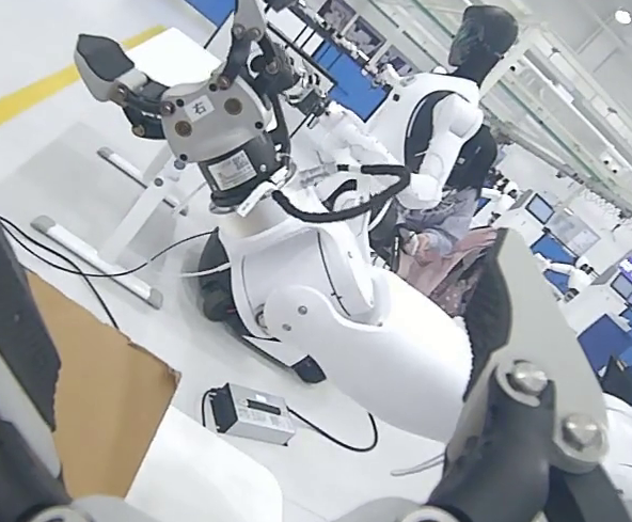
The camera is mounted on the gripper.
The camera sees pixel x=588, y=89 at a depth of 883.7 cm.
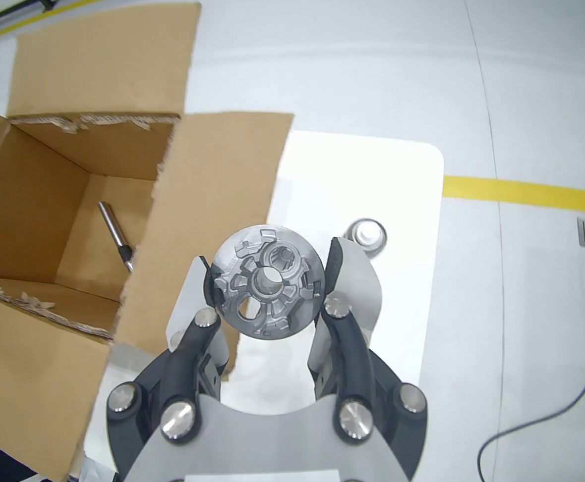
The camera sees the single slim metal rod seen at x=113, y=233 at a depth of 38.0 cm.
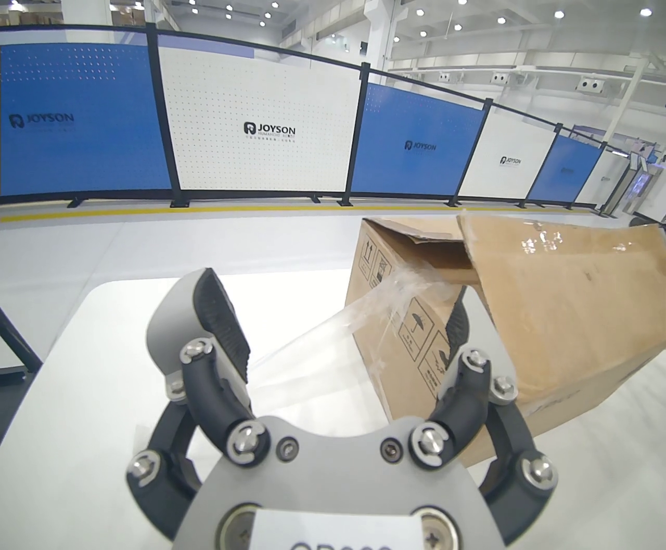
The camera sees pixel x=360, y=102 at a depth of 205.2 cm.
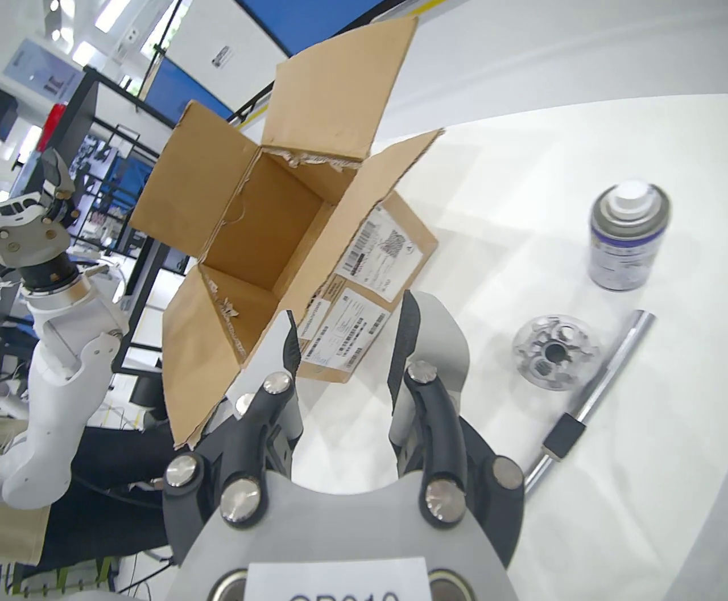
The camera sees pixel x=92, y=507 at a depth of 65.3 cm.
